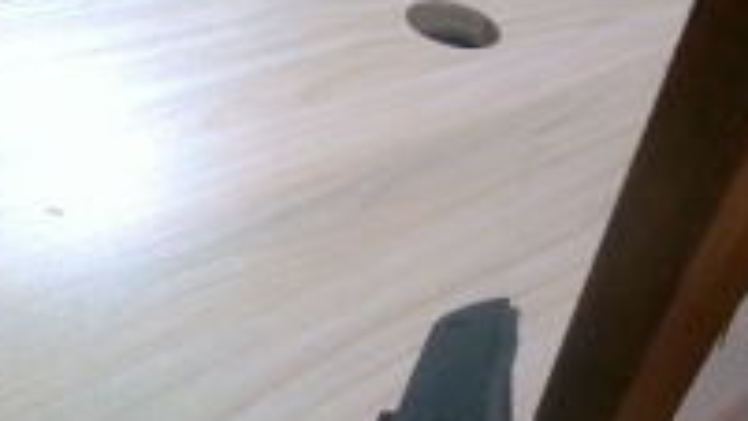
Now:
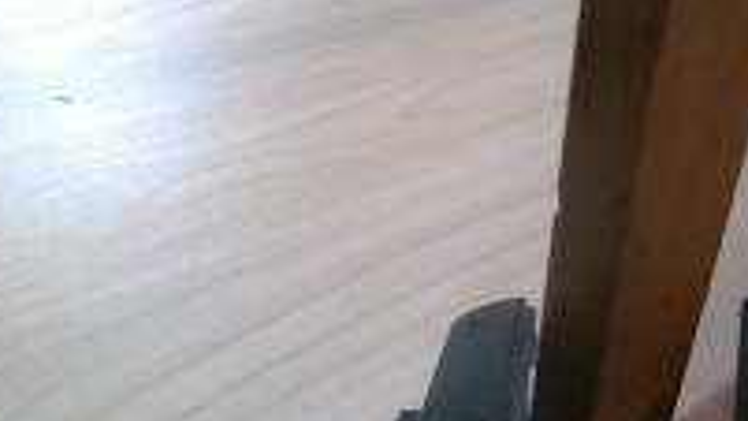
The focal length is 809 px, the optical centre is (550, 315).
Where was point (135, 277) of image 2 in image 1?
[122, 372]
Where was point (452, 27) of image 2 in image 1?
[412, 114]
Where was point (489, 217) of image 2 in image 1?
[446, 295]
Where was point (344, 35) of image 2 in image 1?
[311, 129]
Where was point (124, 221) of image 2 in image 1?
[111, 321]
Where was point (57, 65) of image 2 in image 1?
[48, 177]
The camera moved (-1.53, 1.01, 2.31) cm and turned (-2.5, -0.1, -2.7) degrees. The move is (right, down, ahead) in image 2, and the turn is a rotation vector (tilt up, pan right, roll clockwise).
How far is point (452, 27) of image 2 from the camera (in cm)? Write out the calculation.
In image 1: (412, 114)
Lens distortion: small
With the camera's turn undone = (412, 114) rotated by (2.5, 0.1, 2.7) degrees = (422, 70)
Parallax in y = 70 - 27 = 43 px
Pixels from centre = 70 - 315 = -245 px
Depth = (focal length * move down - pixels from centre * move ahead) / parallax = (809 * 1.01 - (-245) * 2.31) / 43 = (817.09 - (-565.95)) / 43 = 1383.04 / 43 = 32.2 cm
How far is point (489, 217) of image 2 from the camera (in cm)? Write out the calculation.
In image 1: (446, 295)
Lens distortion: small
With the camera's turn undone = (446, 295) rotated by (2.5, 0.1, 2.7) degrees = (449, 255)
Parallax in x = 449 - 489 = -40 px
Pixels from centre = 449 - 550 = -101 px
Depth = (focal length * move right - pixels from centre * move ahead) / parallax = (809 * (-1.53) - (-101) * 2.31) / (-40) = (-1237.77 - (-233.31)) / (-40) = -1004.46 / (-40) = 25.1 cm
